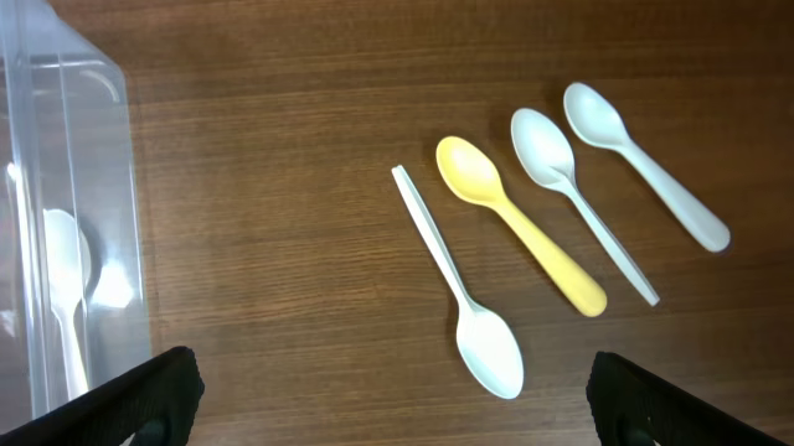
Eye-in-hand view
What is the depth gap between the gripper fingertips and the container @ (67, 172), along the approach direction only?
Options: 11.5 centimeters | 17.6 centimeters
17.6 centimeters
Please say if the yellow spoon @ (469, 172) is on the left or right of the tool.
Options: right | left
right
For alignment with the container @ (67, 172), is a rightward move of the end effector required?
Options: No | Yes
No
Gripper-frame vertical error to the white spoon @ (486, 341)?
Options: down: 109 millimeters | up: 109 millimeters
down: 109 millimeters
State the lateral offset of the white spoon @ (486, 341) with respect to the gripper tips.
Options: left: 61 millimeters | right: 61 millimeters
right: 61 millimeters
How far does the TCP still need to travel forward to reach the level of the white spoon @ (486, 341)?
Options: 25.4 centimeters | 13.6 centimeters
13.6 centimeters
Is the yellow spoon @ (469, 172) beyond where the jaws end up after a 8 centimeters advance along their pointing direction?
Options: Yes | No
Yes
